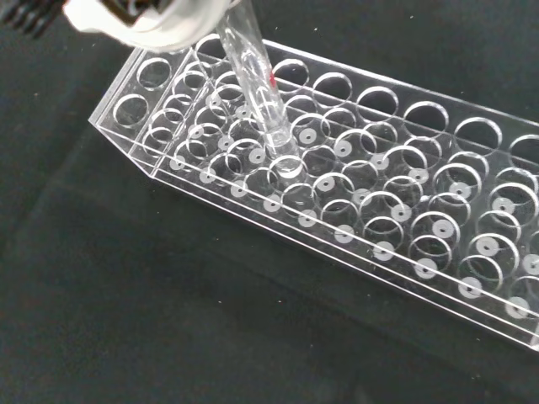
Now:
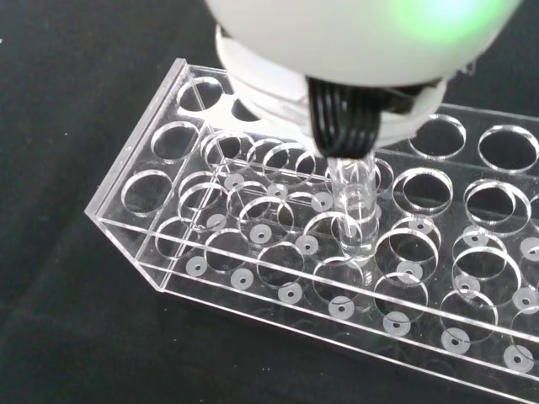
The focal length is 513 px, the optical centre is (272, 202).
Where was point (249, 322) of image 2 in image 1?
[209, 206]
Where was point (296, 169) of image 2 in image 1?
hidden
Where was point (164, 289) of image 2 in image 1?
[154, 176]
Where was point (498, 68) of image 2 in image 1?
[443, 19]
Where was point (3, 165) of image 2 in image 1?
[45, 66]
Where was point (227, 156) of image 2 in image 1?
[211, 78]
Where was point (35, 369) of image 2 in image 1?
[64, 221]
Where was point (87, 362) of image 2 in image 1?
[98, 220]
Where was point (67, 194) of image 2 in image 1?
[91, 95]
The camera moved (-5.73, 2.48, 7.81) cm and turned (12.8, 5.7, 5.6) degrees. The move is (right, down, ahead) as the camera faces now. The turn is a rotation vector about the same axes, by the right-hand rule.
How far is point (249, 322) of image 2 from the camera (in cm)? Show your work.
In image 1: (209, 206)
Lens distortion: small
Without the rotation = (209, 206) rotated by (-12.8, -5.7, -5.6) degrees = (160, 333)
Shift in x = 160 − 249 = -89 px
Pixels from centre = 160 − 272 = -112 px
Depth = (focal length × move right − pixels from centre × move ahead) ÷ shift = (513 × (-5.73) − (-112) × 7.81) ÷ (-89) = (-2939.49 − (-874.72)) ÷ (-89) = -2064.77 ÷ (-89) = 23.2 cm
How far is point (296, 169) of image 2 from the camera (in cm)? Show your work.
In image 1: hidden, so can't triangulate
Depth ≈ 26.8 cm
